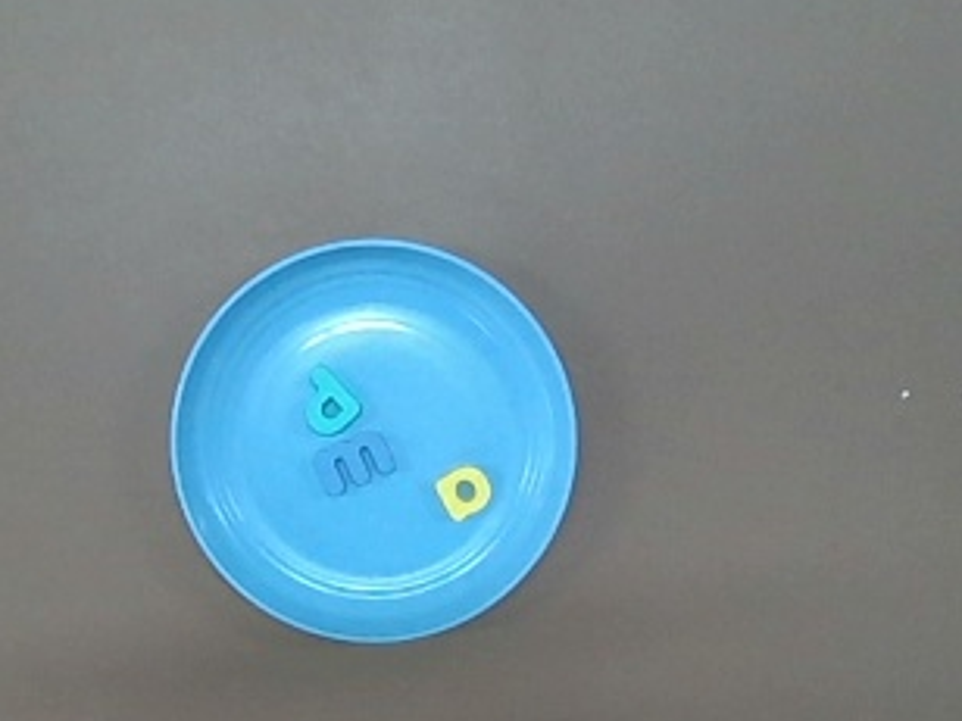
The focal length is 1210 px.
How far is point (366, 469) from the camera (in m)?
0.611
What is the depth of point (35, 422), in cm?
61.4
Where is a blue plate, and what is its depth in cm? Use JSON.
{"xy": [376, 435], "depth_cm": 60.8}
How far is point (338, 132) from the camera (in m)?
0.586
